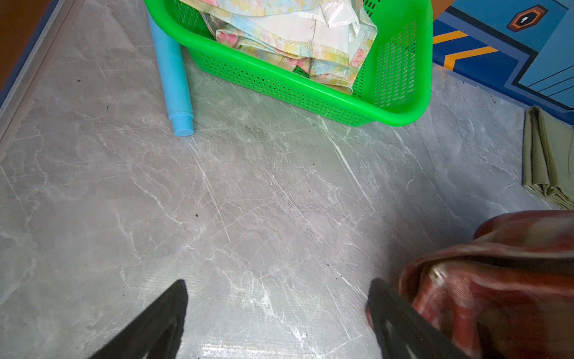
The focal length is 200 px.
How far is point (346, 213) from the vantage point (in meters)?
0.32

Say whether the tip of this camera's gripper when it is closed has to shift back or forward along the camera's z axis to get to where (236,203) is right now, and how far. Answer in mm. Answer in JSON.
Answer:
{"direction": "forward", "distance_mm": 191}

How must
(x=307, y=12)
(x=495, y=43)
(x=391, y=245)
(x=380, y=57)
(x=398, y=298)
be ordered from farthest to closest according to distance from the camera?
(x=495, y=43) > (x=380, y=57) > (x=391, y=245) > (x=307, y=12) > (x=398, y=298)

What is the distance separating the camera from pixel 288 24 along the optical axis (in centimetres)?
30.4

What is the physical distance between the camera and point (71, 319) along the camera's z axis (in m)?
0.22

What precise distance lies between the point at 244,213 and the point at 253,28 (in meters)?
0.25

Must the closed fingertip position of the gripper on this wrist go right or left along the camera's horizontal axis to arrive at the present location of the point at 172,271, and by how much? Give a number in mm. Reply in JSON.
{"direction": "left", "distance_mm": 133}

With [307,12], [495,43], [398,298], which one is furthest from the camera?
[495,43]

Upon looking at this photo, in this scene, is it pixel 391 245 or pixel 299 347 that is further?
pixel 391 245

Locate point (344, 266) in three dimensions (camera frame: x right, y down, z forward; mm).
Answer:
(99, 129, 307)

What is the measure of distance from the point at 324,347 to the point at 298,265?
0.355 ft

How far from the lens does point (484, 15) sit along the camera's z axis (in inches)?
14.61

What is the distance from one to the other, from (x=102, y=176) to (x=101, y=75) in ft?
0.43

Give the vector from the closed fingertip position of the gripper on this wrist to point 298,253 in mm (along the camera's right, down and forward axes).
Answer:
(28, 55, 200)

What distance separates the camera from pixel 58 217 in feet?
0.77

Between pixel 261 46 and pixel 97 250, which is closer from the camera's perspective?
pixel 97 250

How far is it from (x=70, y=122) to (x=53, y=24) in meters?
0.14

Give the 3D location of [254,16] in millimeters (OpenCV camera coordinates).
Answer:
(-36, -213, 287)

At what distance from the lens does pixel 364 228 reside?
32.8 cm

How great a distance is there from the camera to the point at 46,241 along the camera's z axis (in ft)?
0.75

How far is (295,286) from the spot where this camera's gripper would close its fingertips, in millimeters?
214

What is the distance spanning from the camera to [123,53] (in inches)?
11.22

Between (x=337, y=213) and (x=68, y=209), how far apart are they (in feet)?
1.16

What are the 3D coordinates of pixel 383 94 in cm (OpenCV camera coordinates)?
(17.7, -13.0, 34.5)

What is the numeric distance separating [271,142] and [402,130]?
261 millimetres

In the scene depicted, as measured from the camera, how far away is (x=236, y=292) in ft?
0.87

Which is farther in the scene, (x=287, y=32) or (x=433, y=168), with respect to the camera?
(x=433, y=168)
